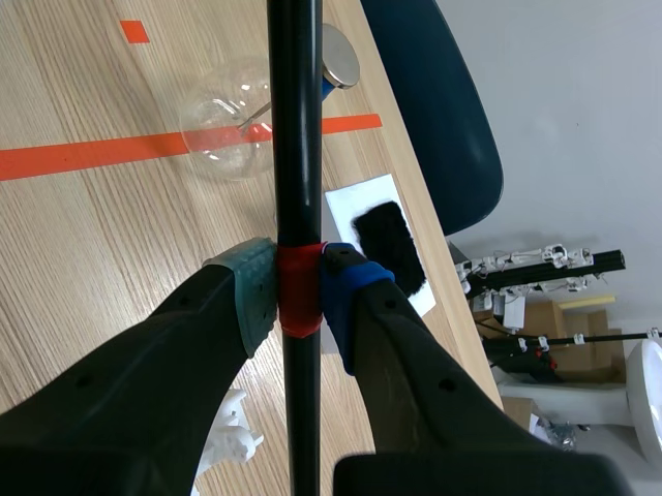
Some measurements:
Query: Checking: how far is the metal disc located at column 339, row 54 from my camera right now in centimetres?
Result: I'd say 28.7 centimeters.
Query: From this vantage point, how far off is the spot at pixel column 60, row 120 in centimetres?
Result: About 29.2 centimeters from the camera.
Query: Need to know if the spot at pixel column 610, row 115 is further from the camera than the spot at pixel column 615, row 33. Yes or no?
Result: yes
